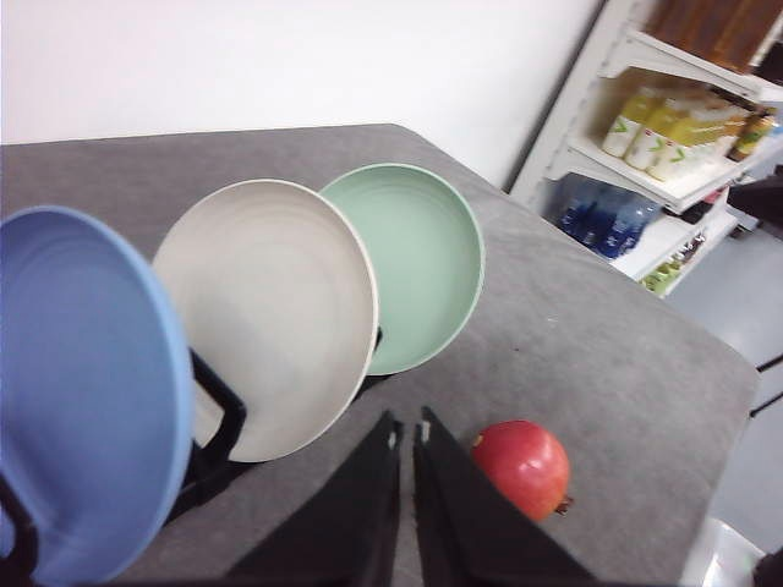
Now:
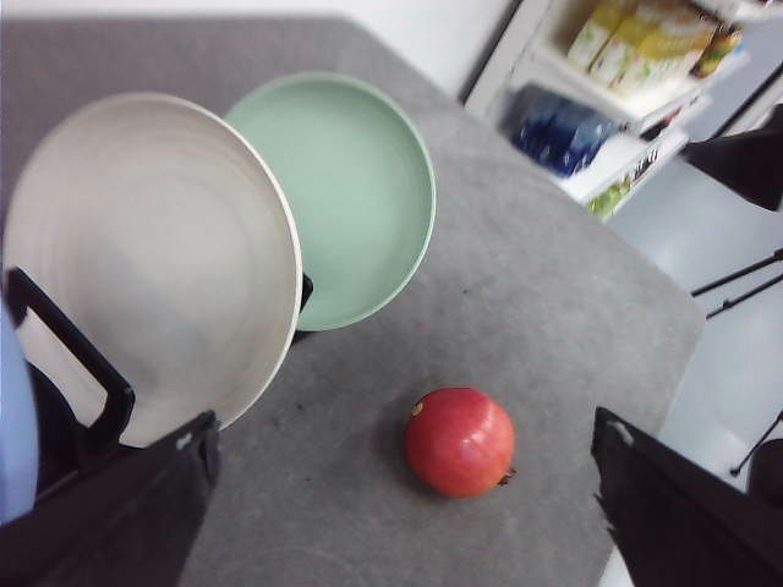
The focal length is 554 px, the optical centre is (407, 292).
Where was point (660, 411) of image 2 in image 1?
[718, 460]
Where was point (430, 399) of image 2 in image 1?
[489, 431]
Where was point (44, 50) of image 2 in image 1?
[160, 162]
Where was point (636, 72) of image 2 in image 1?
[671, 157]
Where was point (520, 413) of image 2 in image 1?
[576, 457]
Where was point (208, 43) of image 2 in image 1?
[287, 152]
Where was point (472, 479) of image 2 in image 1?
[532, 501]
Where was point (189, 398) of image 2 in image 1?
[285, 421]
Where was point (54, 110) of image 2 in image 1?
[170, 207]
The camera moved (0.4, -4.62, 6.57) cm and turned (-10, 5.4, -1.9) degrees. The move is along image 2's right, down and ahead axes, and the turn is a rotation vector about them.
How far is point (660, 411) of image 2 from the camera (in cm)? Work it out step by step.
In image 1: (718, 460)
Lens distortion: small
Without the rotation = (718, 460) rotated by (10, -5.4, 1.9) degrees = (639, 362)
Shift in y = 362 − 411 = -49 px
Pixels from centre = 362 − 292 = 70 px
Depth = (focal length × move down − pixels from centre × move ahead) ÷ shift = (554 × (-4.62) − 70 × 6.57) ÷ (-49) = (-2559.48 − 459.9) ÷ (-49) = -3019.38 ÷ (-49) = 61.6 cm
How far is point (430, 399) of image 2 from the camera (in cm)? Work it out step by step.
In image 1: (489, 431)
Lens distortion: small
Without the rotation = (489, 431) rotated by (10, -5.4, 1.9) degrees = (432, 332)
Shift in y = 332 − 399 = -67 px
Pixels from centre = 332 − 292 = 40 px
Depth = (focal length × move down − pixels from centre × move ahead) ÷ shift = (554 × (-4.62) − 40 × 6.57) ÷ (-67) = (-2559.48 − 262.8) ÷ (-67) = -2822.28 ÷ (-67) = 42.1 cm
